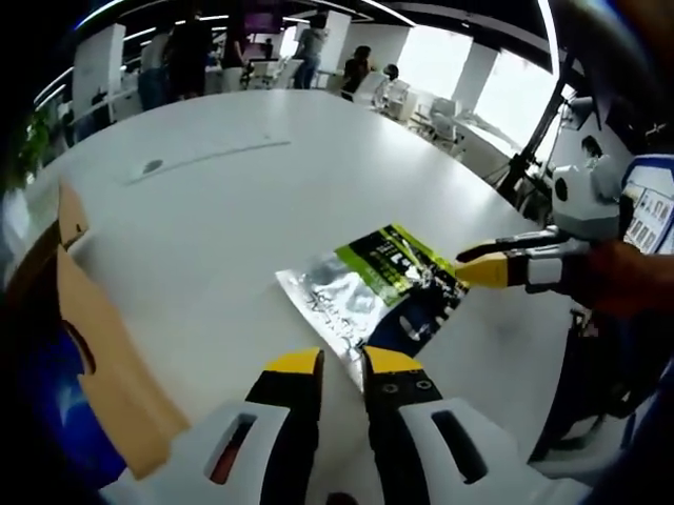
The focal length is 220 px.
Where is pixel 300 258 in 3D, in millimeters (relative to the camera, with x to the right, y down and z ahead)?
(-39, 6, 197)

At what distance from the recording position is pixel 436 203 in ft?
1.056

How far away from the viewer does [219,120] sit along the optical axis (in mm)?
390

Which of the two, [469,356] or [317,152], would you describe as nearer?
[469,356]

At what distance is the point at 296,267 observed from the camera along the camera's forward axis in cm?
18.8

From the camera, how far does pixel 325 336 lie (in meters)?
0.154

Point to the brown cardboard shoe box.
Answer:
(100, 359)

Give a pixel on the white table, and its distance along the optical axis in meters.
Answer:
(263, 179), 0.264 meters

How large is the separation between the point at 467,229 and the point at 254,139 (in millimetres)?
385

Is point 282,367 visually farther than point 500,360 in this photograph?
No

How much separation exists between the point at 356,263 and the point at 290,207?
9.8 centimetres

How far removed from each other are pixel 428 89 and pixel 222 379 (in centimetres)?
553.5

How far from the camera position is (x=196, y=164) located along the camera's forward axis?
25.9 centimetres

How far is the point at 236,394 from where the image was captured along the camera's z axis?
0.111m

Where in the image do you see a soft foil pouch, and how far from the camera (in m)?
[373, 289], 0.189 m

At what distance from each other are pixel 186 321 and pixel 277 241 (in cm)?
11.0

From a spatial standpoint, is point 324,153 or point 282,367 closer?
point 282,367

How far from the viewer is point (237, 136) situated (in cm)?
34.0

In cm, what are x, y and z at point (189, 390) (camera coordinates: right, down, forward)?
(-10.5, 9.3, 10.0)

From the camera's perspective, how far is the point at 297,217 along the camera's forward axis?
0.231 metres
